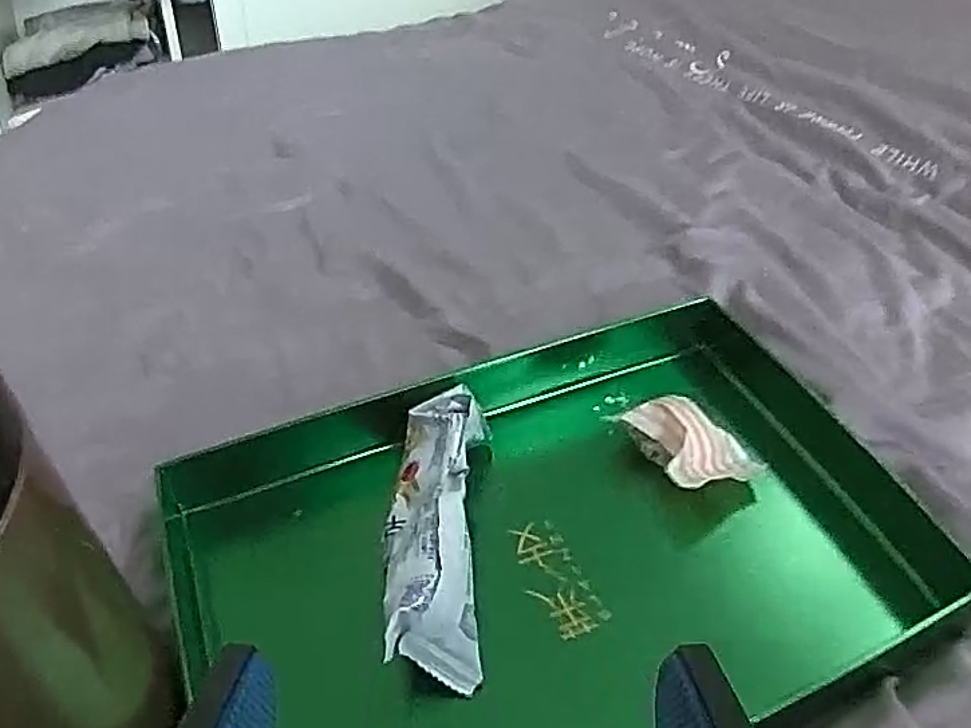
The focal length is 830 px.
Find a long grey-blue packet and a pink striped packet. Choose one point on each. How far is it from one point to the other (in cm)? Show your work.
Long grey-blue packet: at (435, 553), depth ≈ 31.1 cm
Pink striped packet: at (690, 445), depth ≈ 35.6 cm
Gap across the image ≈ 11.9 cm
Depth gap = 35.6 − 31.1 = 4.5 cm
Straight-line distance = √(gap across the image² + depth gap²) = √(11.9² + 4.5²) = 12.7 cm
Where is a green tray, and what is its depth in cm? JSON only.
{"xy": [844, 486], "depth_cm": 34.9}
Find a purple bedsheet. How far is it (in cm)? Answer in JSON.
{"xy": [857, 191], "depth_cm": 55.2}
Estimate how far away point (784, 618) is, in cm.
30.6
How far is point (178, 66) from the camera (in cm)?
107.3
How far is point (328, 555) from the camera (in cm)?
35.6
